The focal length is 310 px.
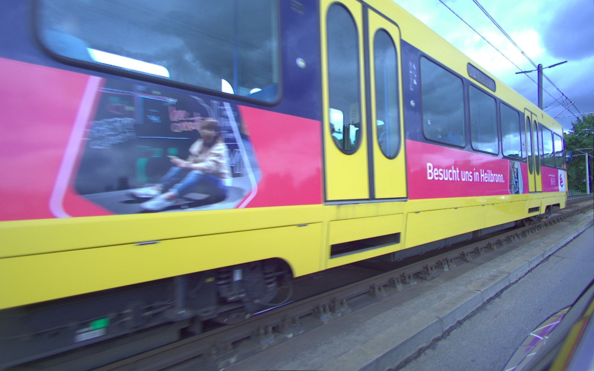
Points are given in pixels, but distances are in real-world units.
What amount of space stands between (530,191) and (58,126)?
8889 mm

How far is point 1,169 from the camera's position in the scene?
137cm

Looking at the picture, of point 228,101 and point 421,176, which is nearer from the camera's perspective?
point 228,101

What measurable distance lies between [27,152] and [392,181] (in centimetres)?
308

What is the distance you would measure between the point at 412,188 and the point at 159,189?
9.61 feet

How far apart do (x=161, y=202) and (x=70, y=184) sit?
441 millimetres

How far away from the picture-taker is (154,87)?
5.84 feet

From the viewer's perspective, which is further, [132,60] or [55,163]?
[132,60]

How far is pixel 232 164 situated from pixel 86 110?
93cm

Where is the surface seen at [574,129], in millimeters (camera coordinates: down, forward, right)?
(-11073, 67357, 61768)

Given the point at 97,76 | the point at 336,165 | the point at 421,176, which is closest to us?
the point at 97,76

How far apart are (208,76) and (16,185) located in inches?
44.9

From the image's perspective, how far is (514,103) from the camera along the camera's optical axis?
6799 millimetres

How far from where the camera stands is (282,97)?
243 cm

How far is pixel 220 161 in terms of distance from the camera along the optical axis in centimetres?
207

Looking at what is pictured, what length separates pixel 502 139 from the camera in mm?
6147

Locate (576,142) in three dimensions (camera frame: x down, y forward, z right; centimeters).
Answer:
(-775, 6343, 5853)

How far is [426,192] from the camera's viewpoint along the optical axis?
3.96 m

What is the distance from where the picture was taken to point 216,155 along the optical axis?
209 cm

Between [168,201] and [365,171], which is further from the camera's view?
[365,171]

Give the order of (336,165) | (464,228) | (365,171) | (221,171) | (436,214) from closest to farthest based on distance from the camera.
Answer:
(221,171) → (336,165) → (365,171) → (436,214) → (464,228)

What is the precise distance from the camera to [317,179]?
2672 mm

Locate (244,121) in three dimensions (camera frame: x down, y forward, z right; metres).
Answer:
(-0.42, 2.25, -0.36)
